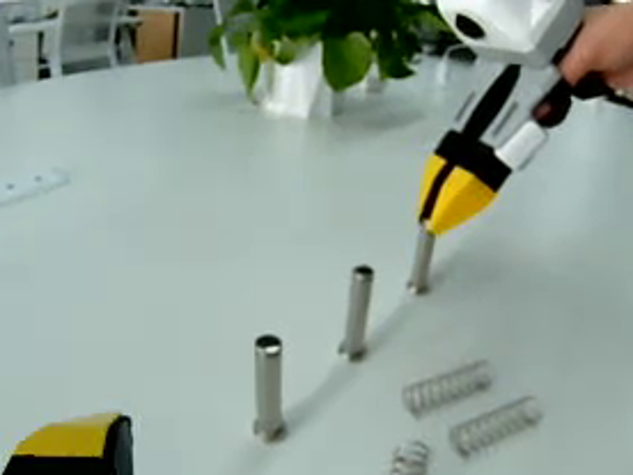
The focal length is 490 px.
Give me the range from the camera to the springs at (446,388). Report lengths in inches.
The photo places the springs at (446,388) at a depth of 10.0 inches.
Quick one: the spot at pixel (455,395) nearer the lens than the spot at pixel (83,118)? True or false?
True.
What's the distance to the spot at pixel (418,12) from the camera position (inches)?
The z-distance from the camera to the spot at pixel (418,12) is 26.4 inches.
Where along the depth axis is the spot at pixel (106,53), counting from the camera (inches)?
From the viewpoint of this photo, the spot at pixel (106,53) is 113.1 inches away.
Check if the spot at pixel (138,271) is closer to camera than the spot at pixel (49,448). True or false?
False.
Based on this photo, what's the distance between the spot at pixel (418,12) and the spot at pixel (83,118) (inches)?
The spot at pixel (83,118) lies at a distance from the spot at pixel (418,12) of about 21.1 inches.
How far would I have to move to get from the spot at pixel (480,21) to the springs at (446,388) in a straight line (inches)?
From the spot at pixel (480,21) to the springs at (446,388) it is 8.6 inches.
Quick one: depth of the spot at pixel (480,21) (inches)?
The depth of the spot at pixel (480,21) is 10.3 inches.
